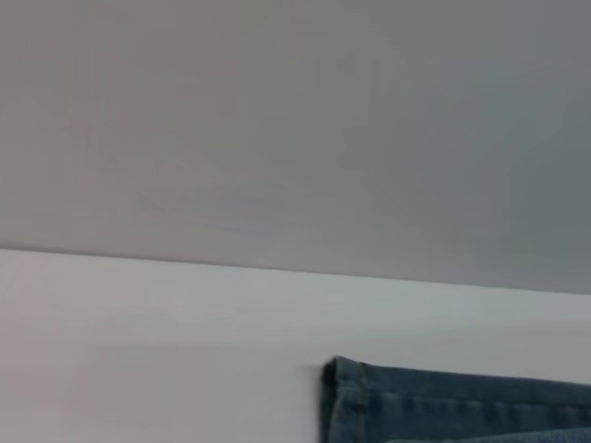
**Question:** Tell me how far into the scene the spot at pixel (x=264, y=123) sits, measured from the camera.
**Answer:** From the lens, the spot at pixel (x=264, y=123) is about 325 mm away.

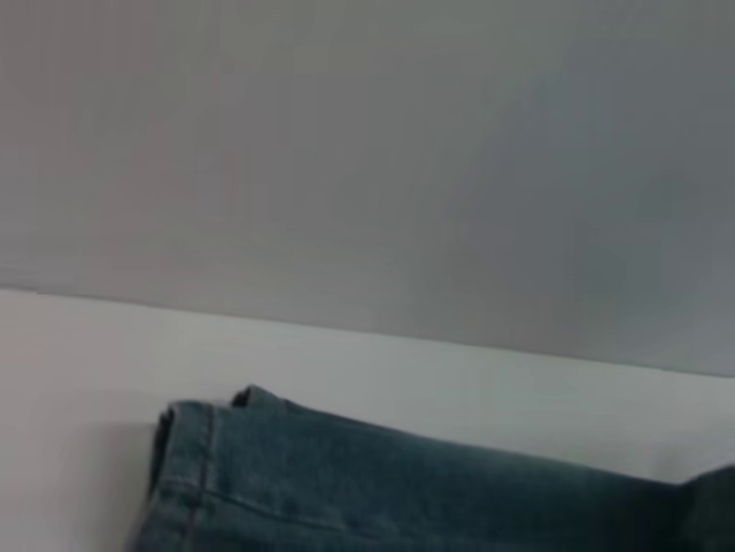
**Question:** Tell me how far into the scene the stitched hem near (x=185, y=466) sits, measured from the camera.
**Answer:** From the lens, the stitched hem near (x=185, y=466) is about 280 mm away.

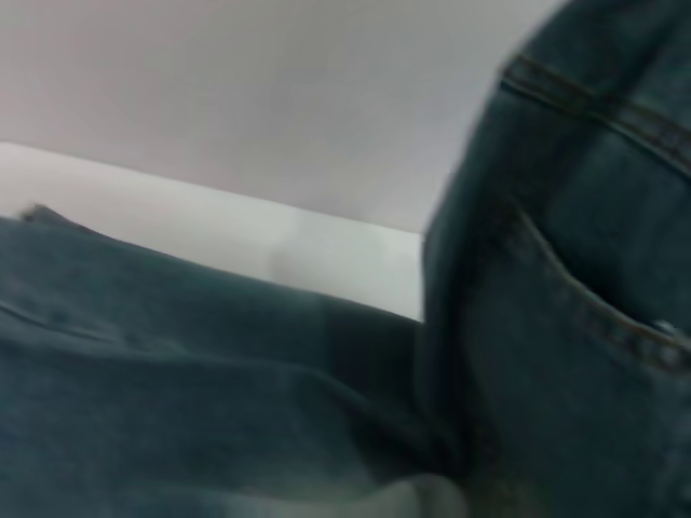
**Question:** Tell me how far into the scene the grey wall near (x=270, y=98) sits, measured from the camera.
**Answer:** From the lens, the grey wall near (x=270, y=98) is about 334 mm away.

